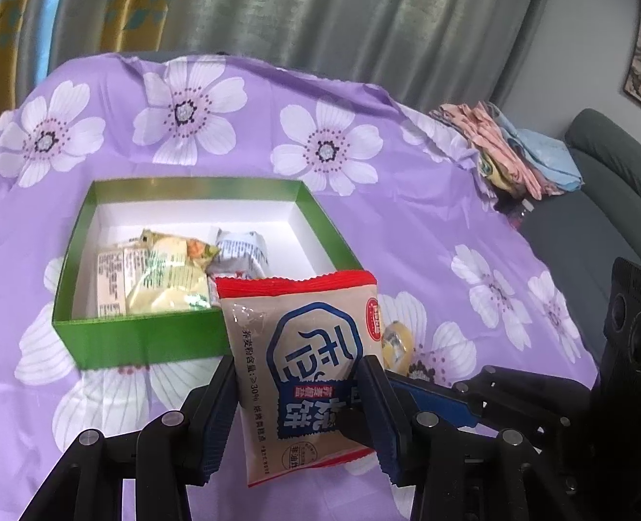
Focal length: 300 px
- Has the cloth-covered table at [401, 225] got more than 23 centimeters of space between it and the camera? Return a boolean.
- True
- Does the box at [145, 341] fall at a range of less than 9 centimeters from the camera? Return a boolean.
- False
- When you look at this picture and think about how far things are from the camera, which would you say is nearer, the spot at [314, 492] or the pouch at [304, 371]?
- Should be the pouch at [304, 371].
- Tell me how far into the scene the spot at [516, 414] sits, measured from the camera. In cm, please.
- 10 centimeters from the camera.
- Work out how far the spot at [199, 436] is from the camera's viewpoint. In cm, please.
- Roughly 6 centimeters.
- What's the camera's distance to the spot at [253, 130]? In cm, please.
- Maybe 53 centimeters.
